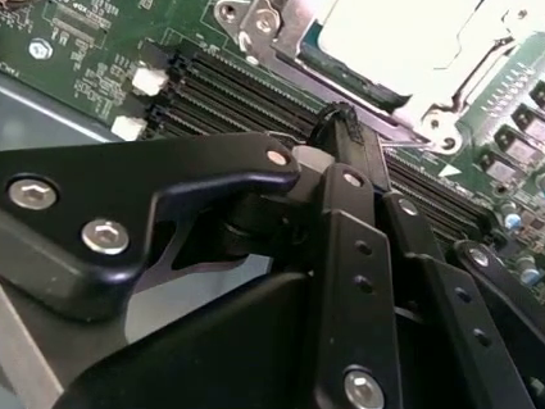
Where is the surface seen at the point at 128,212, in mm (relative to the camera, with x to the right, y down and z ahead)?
(-23, 1, 83)

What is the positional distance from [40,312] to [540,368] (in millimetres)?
90

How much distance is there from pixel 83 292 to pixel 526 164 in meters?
0.176

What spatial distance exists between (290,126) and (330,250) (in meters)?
0.108

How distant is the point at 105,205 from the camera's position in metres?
0.082

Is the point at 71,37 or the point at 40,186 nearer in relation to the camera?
the point at 40,186

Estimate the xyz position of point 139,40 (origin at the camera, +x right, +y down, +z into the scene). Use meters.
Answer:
(-0.047, -0.058, 0.180)

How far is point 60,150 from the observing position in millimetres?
88

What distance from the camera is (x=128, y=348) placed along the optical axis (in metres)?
0.070

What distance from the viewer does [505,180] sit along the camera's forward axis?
0.191 meters

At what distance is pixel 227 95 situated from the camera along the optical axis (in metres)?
0.186

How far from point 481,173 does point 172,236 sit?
14.2 cm

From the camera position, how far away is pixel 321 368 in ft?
0.217

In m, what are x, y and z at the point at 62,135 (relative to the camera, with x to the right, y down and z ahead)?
(-0.076, -0.025, 0.188)

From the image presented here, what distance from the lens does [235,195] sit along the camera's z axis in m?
0.108

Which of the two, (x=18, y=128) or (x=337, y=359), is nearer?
(x=337, y=359)

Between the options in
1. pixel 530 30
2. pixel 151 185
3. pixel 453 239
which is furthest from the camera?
pixel 453 239

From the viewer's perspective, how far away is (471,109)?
18.2cm

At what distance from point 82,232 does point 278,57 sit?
0.378 ft

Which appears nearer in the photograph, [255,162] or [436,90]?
[255,162]

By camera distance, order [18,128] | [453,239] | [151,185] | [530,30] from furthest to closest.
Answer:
[453,239] → [18,128] → [530,30] → [151,185]

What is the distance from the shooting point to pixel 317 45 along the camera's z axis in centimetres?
16.8
